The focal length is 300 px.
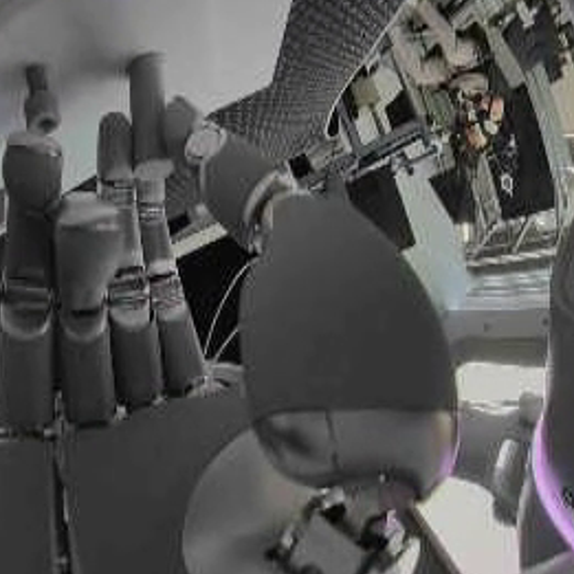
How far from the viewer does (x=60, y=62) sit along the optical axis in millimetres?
75

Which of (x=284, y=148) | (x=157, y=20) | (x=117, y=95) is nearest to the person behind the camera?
(x=157, y=20)

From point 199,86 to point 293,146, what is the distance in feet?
1.218

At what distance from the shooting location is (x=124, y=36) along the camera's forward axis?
86mm

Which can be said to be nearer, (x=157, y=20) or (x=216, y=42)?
(x=157, y=20)

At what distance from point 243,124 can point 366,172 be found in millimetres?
1123

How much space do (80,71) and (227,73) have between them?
10.0 centimetres

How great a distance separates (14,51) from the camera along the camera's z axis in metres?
0.056

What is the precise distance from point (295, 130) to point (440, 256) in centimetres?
395.1

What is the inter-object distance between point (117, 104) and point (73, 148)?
4.2 cm

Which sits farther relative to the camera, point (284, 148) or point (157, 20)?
point (284, 148)

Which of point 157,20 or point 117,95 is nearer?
point 157,20

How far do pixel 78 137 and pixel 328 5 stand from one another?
16.8 cm

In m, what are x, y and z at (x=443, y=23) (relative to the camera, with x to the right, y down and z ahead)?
(1.317, -1.513, 1.803)

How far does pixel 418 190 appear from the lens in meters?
3.674

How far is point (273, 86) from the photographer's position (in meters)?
0.232

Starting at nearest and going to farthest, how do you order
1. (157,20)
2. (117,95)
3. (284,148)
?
(157,20), (117,95), (284,148)

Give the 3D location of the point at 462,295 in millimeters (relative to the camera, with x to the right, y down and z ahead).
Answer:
(2413, 173, 3823)

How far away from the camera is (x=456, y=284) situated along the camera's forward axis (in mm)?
3823

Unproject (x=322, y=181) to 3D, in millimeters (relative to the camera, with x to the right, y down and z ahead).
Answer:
(145, -323, 1137)

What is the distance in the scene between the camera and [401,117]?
1376mm

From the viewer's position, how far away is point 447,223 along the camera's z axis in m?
3.679

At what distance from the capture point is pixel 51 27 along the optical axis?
6.0cm
